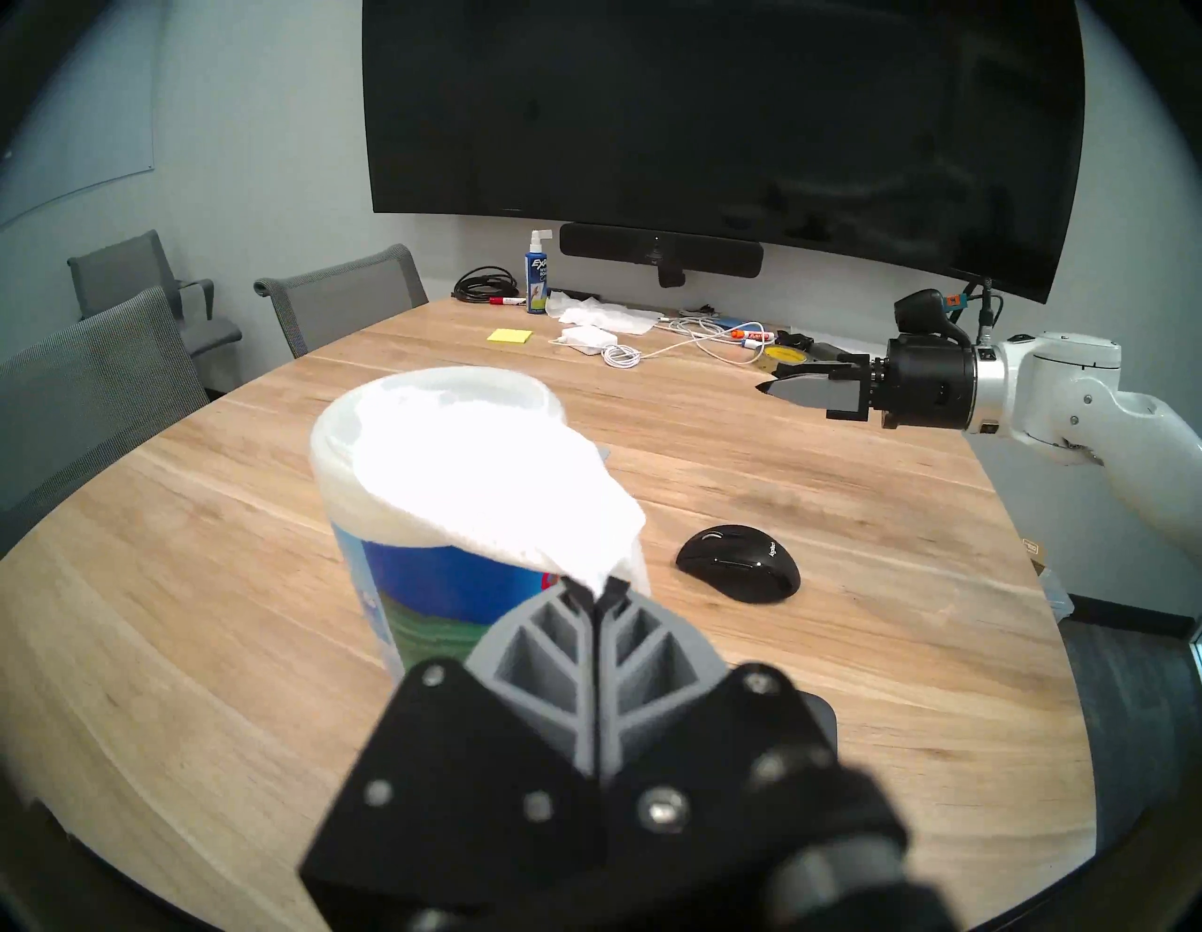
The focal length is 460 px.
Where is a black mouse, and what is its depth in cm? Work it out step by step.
Position in the image: (740, 561)
Endpoints: (694, 535), (795, 591)
Size in the image = sqrt((795 - 694)**2 + (591 - 535)**2) = 115 px
Actual size ~ 9.7 cm
Depth = focal length * actual size / size in the image = 460 * 9.7 / 115 = 38.8 cm
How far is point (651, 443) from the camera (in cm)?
60.0
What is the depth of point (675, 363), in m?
0.856
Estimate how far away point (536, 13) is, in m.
0.824
